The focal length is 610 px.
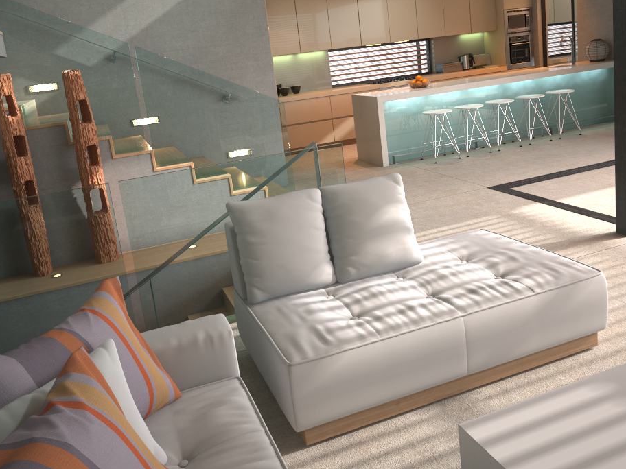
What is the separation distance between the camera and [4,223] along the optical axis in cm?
318

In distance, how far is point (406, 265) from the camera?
125 inches

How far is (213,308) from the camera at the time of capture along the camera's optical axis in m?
3.69

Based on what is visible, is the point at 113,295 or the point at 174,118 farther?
the point at 174,118

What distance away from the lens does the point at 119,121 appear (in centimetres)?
524

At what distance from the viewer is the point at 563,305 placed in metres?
2.77

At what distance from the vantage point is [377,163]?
25.8 feet

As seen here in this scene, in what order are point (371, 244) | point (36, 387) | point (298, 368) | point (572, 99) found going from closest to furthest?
point (36, 387)
point (298, 368)
point (371, 244)
point (572, 99)

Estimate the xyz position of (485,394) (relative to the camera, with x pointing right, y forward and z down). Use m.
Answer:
(0.76, 2.73, 0.70)

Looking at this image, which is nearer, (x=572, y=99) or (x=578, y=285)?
(x=578, y=285)

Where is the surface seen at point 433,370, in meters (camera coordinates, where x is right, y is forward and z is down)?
(0.51, 2.60, 0.57)

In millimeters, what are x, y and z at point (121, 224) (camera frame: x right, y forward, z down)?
(-1685, 5383, -91)

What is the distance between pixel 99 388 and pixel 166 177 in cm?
200

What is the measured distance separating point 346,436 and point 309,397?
287mm

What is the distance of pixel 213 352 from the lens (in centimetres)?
231

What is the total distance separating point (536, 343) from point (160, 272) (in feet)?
6.70

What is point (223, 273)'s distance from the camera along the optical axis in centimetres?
366

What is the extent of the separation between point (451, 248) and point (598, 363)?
0.93 metres

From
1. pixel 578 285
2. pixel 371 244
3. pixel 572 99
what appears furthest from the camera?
pixel 572 99

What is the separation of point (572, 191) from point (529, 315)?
339cm

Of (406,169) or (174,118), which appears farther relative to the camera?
(406,169)

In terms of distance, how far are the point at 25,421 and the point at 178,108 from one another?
4166 mm

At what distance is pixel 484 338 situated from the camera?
2.66 metres
